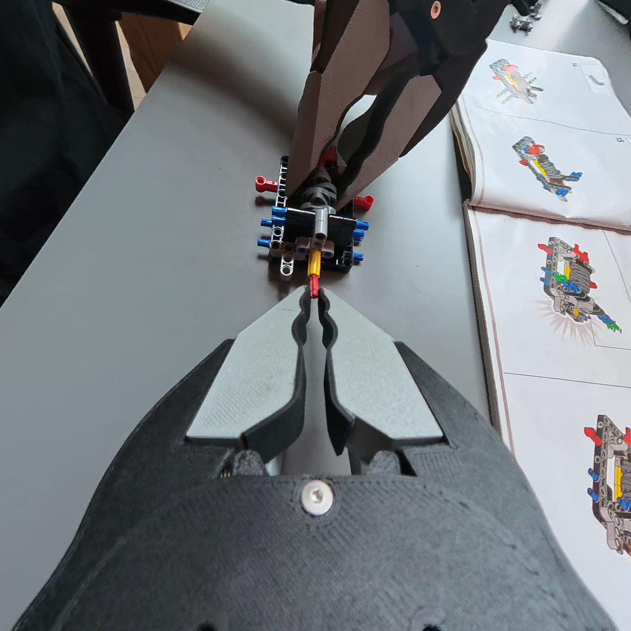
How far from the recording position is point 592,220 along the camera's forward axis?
0.694 feet

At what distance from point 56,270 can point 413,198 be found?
0.253 m

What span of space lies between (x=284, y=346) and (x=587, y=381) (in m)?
0.201

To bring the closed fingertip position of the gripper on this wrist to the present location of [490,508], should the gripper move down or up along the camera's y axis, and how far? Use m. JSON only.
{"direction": "down", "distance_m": 0.052}

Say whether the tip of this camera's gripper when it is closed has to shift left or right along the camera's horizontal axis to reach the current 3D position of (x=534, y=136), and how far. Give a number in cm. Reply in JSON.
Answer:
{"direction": "right", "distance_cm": 20.5}

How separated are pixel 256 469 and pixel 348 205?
184 millimetres

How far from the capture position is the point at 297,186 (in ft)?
0.550

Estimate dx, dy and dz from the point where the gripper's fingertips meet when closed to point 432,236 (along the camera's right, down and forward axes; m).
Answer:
(0.090, -0.046, 0.050)

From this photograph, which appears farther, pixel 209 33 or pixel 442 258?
pixel 209 33

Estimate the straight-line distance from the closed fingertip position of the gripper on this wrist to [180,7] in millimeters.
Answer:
381

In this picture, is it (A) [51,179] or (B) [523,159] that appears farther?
(B) [523,159]

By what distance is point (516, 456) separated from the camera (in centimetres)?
14.8

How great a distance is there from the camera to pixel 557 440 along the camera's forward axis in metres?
0.154

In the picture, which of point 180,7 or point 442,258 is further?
point 180,7

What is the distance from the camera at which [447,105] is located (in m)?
0.166

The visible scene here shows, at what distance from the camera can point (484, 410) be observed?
161mm

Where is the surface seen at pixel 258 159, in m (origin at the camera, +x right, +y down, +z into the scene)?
(-0.046, -0.125, 0.211)

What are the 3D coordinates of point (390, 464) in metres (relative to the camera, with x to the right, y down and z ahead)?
(0.017, 0.033, 0.058)

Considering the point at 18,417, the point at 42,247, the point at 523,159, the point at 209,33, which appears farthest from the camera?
the point at 209,33

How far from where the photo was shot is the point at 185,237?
7.09 inches

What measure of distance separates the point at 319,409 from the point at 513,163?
257 millimetres

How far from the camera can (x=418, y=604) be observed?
38mm

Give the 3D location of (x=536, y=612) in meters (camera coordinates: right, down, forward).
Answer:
(0.032, 0.042, 0.038)

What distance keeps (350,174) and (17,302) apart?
215 millimetres

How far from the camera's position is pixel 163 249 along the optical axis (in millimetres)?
176

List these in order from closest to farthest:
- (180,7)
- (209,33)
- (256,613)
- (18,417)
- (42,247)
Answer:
(256,613) < (18,417) < (42,247) < (209,33) < (180,7)

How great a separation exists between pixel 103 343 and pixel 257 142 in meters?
0.187
